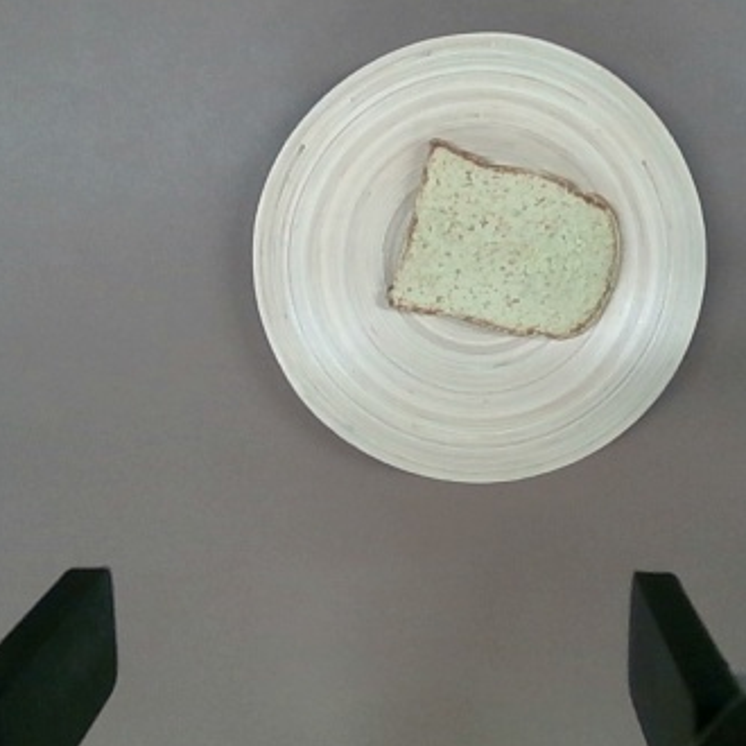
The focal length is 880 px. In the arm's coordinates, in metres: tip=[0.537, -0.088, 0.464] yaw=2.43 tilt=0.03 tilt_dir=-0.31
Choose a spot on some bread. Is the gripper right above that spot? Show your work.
Bread: pixel (514, 249)
Going straight down, the gripper lands at: (433, 318)
Offset right in the picture ≈ 0.055 m
Offset up in the picture ≈ 0.046 m
Picture right, in the arm's axes = (cos(yaw), sin(yaw)) = (cos(2.43), sin(2.43)) = (-0.757, 0.653)
Picture up, in the arm's axes = (-sin(yaw), cos(yaw)) = (-0.653, -0.757)
Move = offset right × picture right + offset up × picture up = 0.055 × (-0.757, 0.653) + 0.046 × (-0.653, -0.757) = (-0.072, 0.001) m
New position = tip + move = (0.537, -0.088) + (-0.072, 0.001) = (0.465, -0.087) m
Distance to move = √((-0.072)² + 0.001²) = 0.072 m
Lined up (within 0.02 m)? 0.072 ≥ 0.02, so no
